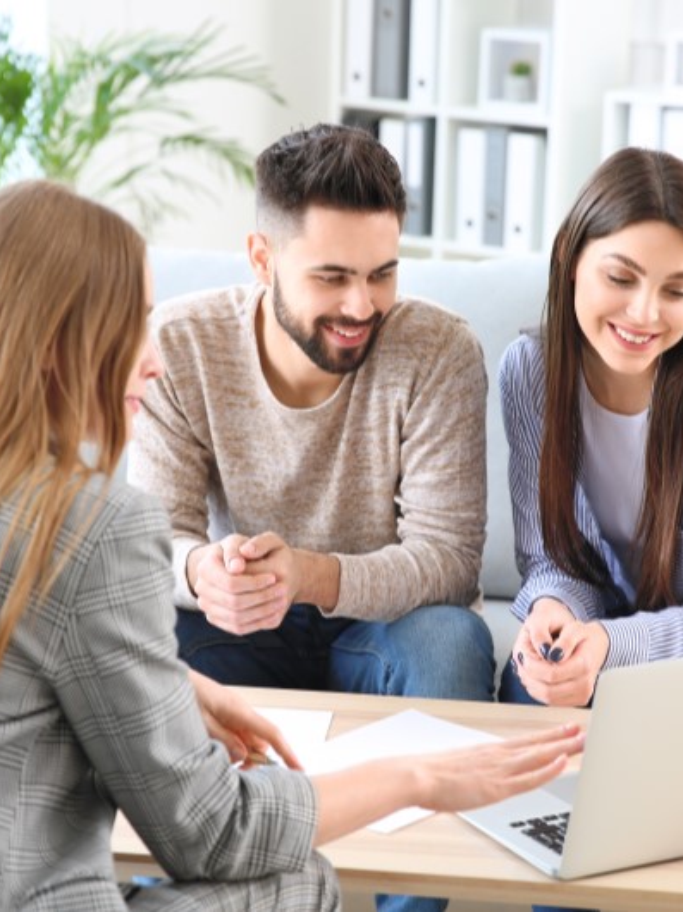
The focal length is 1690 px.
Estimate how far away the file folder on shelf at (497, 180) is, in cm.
473.0
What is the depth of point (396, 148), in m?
4.840
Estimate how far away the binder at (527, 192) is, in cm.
467.6
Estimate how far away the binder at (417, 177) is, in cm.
487.5
